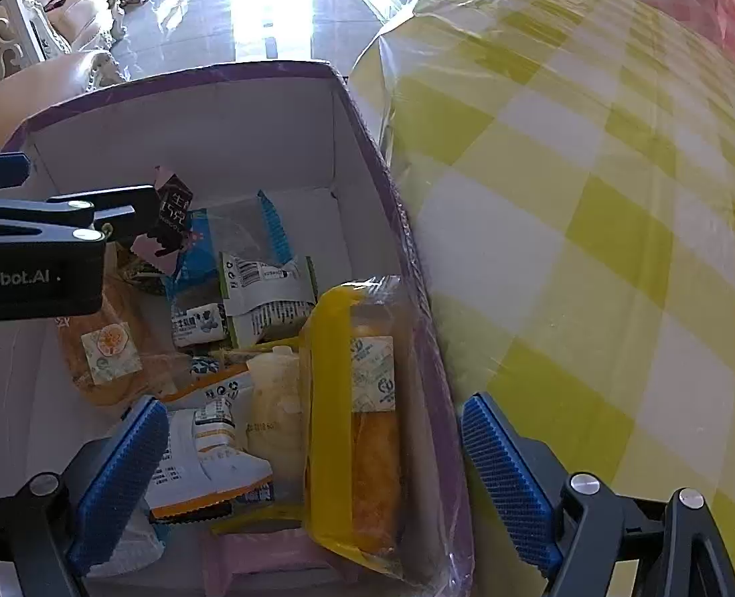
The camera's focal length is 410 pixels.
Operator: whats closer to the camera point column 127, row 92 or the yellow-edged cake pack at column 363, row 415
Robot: The yellow-edged cake pack at column 363, row 415
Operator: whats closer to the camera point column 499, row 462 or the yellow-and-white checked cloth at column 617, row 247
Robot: Point column 499, row 462
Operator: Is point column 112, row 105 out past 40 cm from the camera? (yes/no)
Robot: No
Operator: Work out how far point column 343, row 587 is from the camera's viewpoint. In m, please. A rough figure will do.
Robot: 0.18 m
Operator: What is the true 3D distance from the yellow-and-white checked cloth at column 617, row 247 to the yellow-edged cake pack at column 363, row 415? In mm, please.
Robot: 134 mm
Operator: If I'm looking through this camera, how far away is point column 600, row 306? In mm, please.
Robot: 146 mm
